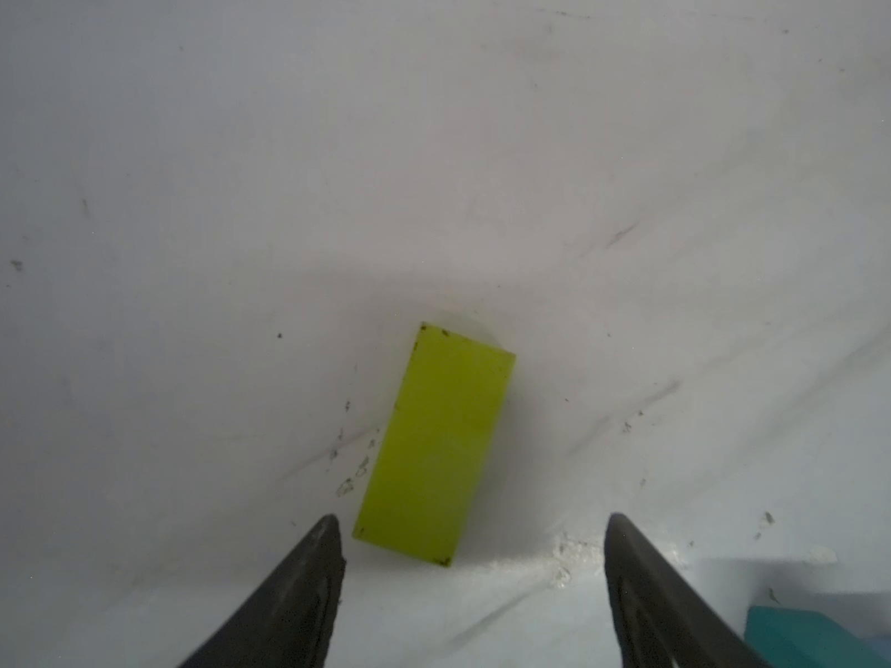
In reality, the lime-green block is 2.9 centimetres wide.
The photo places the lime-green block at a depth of 10.8 centimetres.
